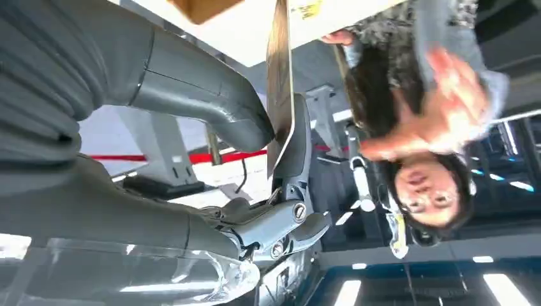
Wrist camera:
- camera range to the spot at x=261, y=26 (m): 0.541
